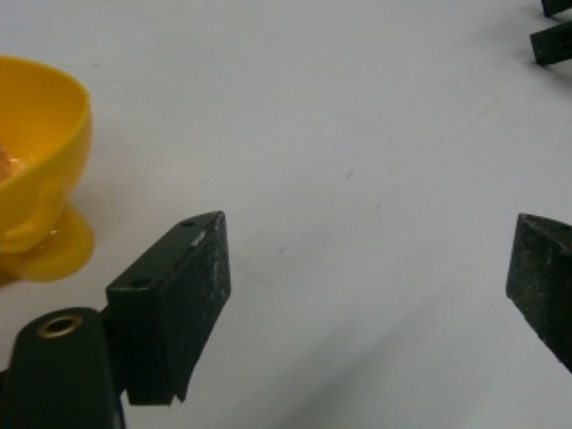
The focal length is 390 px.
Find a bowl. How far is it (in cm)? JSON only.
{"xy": [22, 229], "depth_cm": 11.2}
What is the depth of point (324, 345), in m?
0.143
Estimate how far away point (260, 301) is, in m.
0.150
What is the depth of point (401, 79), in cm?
24.4
